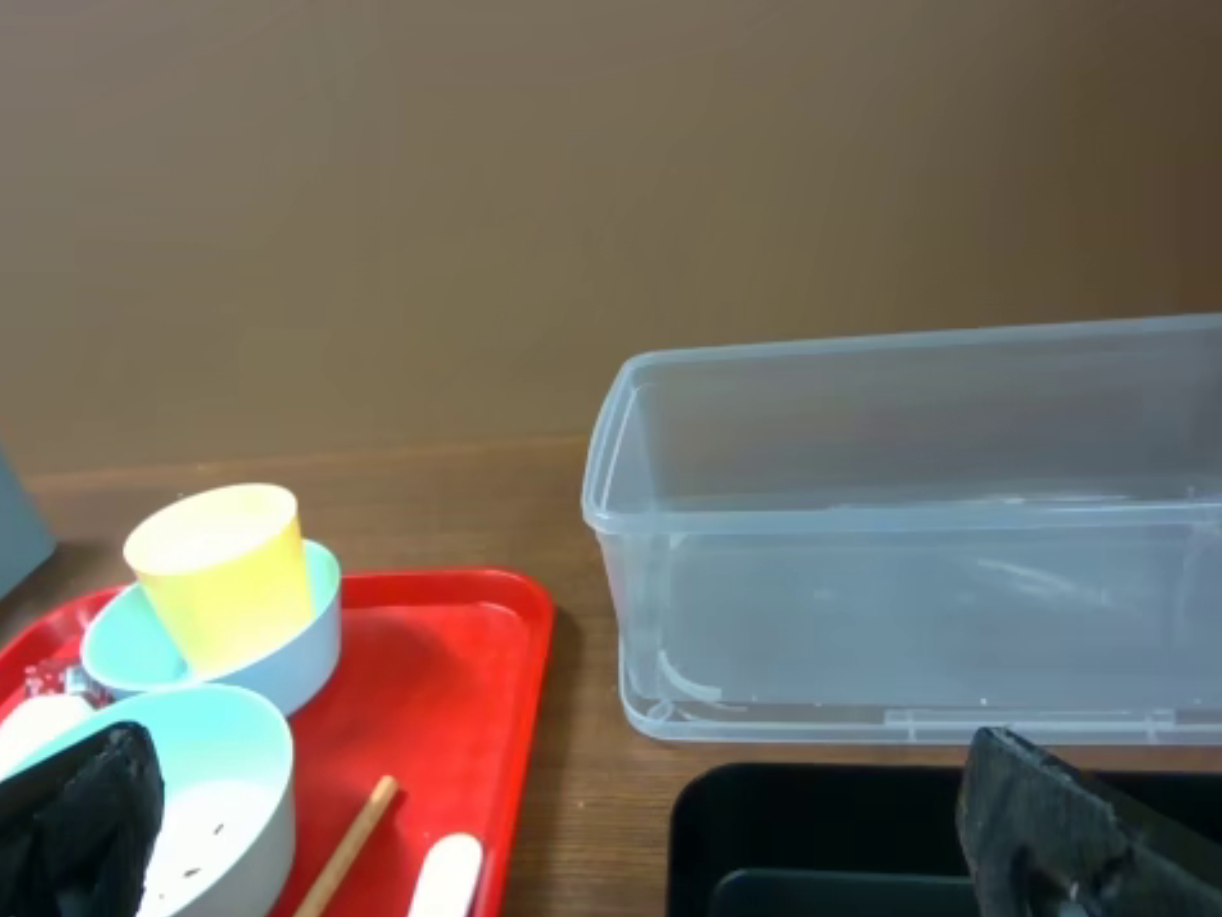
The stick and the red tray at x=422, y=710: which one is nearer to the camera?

the stick

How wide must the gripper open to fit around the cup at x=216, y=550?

~6.8cm

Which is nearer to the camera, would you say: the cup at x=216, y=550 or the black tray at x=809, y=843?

the black tray

